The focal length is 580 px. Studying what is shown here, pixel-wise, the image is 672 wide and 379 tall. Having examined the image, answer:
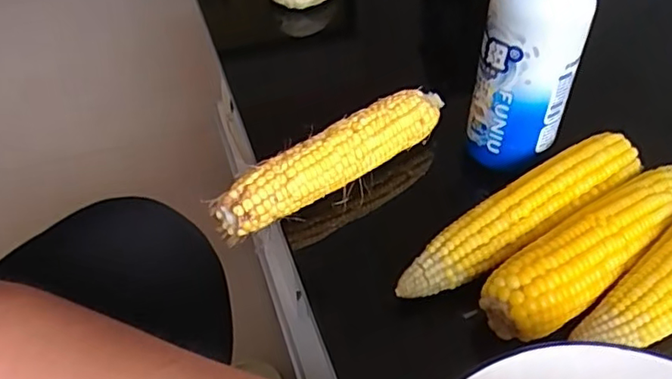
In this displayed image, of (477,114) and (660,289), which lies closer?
(660,289)

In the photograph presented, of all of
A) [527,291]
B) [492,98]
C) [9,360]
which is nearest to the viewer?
[9,360]

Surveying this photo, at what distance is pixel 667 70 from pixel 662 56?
5.3 cm

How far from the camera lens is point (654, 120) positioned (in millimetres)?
2171

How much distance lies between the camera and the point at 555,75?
1.271ft

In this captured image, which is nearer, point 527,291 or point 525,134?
point 527,291

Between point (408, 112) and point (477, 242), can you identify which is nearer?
point (477, 242)

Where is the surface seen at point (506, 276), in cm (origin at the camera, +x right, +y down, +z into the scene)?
(9.6, 4.9, 32.8)

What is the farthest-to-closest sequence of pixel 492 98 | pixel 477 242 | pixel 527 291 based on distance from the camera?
pixel 492 98 → pixel 477 242 → pixel 527 291

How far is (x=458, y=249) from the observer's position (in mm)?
357

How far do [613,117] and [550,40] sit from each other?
6.729 feet

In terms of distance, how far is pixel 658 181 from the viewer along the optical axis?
38.3 cm

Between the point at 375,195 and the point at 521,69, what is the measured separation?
0.146 meters

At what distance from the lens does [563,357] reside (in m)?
0.261

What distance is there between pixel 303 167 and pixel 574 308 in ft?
0.633

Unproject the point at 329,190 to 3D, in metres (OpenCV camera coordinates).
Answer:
(-0.005, 0.001, 0.423)

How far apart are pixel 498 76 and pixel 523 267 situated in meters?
0.141

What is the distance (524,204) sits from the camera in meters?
0.372

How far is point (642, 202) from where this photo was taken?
36.9 centimetres

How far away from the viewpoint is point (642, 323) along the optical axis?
321 mm

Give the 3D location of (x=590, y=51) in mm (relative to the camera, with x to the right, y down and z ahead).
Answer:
(927, -500, 2126)

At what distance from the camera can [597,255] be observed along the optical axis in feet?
1.098

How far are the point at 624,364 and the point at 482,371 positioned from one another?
0.064m
